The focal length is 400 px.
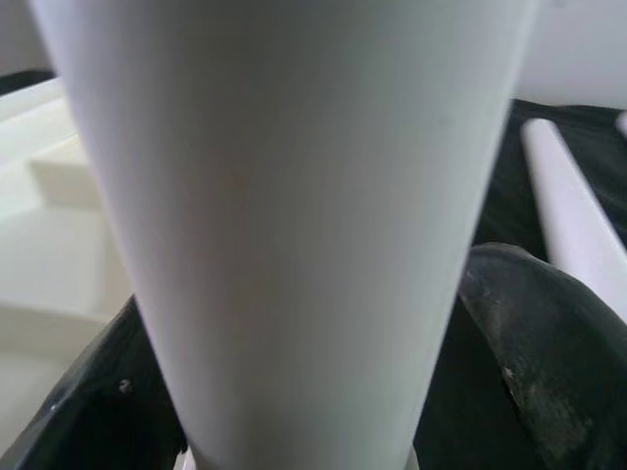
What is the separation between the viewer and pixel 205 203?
1.88 inches

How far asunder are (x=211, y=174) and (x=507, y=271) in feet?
0.19

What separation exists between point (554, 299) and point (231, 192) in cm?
5.7

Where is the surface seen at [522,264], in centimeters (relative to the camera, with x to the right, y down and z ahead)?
(4.0, 0.7, 7.4)

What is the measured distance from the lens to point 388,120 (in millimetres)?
45

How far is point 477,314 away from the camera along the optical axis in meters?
0.07

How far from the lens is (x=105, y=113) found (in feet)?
0.16

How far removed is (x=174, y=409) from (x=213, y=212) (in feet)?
0.12

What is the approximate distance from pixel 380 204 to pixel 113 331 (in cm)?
4.9

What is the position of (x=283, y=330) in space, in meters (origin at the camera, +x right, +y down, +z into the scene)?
(-0.004, 0.014, 0.056)

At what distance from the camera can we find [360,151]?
1.80 inches

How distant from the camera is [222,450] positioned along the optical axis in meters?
0.06

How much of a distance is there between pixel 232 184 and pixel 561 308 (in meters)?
0.06

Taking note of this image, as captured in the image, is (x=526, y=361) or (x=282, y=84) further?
(x=526, y=361)

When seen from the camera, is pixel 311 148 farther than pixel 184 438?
No

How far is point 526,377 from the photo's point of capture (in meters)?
0.06

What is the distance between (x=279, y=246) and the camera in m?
0.05

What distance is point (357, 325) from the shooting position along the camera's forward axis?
0.185 feet

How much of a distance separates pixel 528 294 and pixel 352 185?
4.4 cm

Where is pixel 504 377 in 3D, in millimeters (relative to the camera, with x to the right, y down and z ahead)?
(33, 25, 66)

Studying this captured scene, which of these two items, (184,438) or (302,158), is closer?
(302,158)
